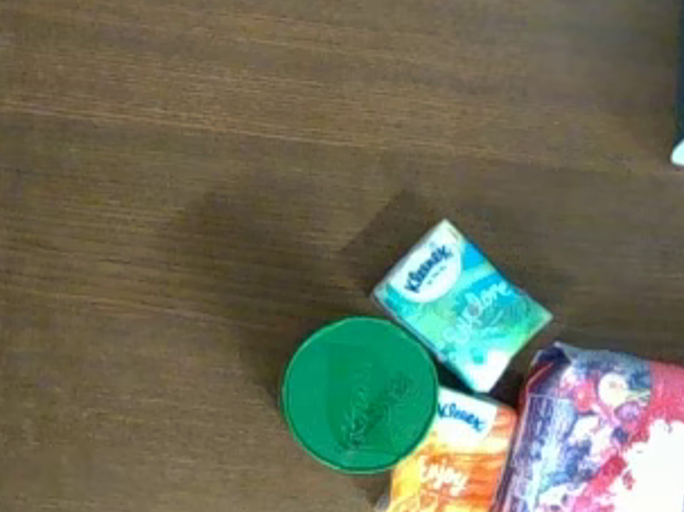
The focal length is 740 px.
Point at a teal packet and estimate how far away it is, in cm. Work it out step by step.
Position in the image: (448, 294)
Endpoints: (407, 256), (514, 354)
Span in pixels = √((514 − 407)² + (354 − 256)²) = 145 px
Real span ≈ 7.0 cm
Depth = focal length × real span ÷ span in pixels = 740 × 7.0 ÷ 145 = 35.7 cm
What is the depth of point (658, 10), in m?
0.39
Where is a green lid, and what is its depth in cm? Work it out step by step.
Position in the image: (362, 386)
Endpoints: (306, 448), (414, 339)
Span in pixels = √((414 − 306)² + (448 − 339)²) = 153 px
Real span ≈ 6.5 cm
Depth = focal length × real span ÷ span in pixels = 740 × 6.5 ÷ 153 = 31.4 cm
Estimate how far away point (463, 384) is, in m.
0.38
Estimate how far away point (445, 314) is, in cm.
36.0
